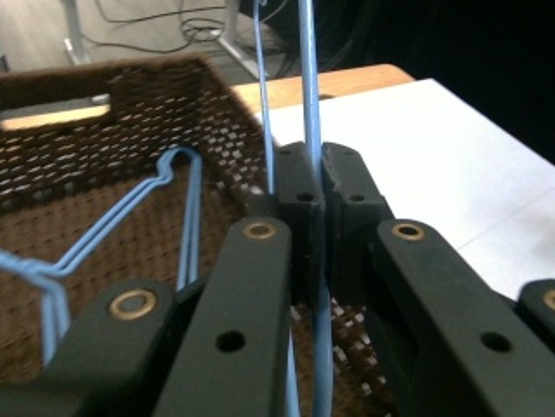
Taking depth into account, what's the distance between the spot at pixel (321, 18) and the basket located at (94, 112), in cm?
159.9

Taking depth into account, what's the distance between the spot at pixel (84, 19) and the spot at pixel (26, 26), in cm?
26.1

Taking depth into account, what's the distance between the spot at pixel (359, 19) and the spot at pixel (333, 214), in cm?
170.9

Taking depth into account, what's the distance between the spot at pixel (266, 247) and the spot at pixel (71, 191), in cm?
34.5

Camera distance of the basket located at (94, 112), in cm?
34.0

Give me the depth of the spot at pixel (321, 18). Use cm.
169.1

